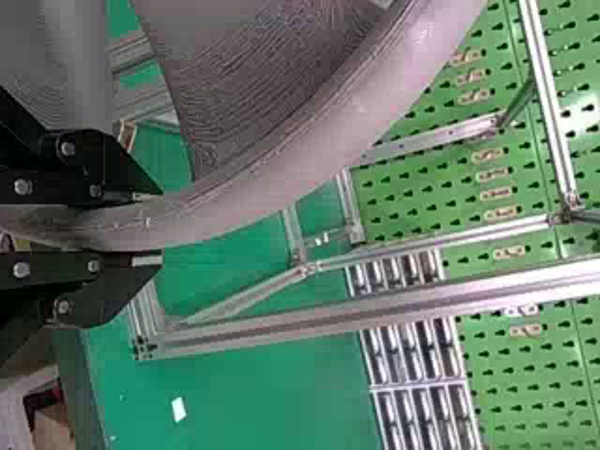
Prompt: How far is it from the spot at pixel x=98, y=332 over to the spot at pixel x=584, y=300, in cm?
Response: 105.3 cm

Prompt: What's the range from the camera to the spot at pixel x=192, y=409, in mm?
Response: 382 mm

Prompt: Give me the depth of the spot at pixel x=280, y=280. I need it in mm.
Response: 580 mm

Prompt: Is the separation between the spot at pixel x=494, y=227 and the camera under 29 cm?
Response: no

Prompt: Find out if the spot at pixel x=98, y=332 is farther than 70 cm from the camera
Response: no

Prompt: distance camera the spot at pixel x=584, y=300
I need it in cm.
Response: 93.4 cm

